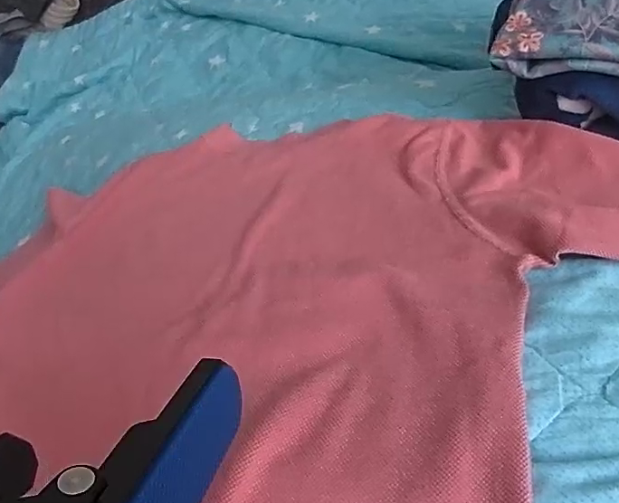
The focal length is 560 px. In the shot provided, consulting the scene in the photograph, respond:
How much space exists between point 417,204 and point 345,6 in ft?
1.907

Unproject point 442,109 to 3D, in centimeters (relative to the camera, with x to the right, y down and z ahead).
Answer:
(11.4, -12.3, 46.6)

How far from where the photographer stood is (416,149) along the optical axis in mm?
399

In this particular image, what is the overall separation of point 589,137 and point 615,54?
6.3 cm

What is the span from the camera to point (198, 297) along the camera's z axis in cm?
32.9

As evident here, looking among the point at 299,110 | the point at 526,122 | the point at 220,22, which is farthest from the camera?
the point at 220,22

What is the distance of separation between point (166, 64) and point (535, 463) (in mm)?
897

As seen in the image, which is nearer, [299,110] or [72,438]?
[72,438]

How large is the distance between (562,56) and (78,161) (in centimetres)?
58.1

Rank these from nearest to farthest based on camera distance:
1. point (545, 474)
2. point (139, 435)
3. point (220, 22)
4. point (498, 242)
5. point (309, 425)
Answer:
point (139, 435) < point (545, 474) < point (309, 425) < point (498, 242) < point (220, 22)

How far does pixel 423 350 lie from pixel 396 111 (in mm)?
288

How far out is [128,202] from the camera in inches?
17.65

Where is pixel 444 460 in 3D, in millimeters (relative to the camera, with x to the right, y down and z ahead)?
(49, 82, 203)

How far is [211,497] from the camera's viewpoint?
210 millimetres

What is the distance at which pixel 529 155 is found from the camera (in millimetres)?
362

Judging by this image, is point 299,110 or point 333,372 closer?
point 333,372

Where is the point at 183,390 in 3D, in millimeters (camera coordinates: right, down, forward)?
(-26, 27, 107)

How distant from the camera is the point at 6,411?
285 millimetres

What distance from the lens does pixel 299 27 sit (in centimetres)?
83.2

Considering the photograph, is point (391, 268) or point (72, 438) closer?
point (72, 438)

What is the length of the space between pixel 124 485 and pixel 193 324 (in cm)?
23.1

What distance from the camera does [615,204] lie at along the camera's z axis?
309 mm

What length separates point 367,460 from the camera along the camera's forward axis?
215mm
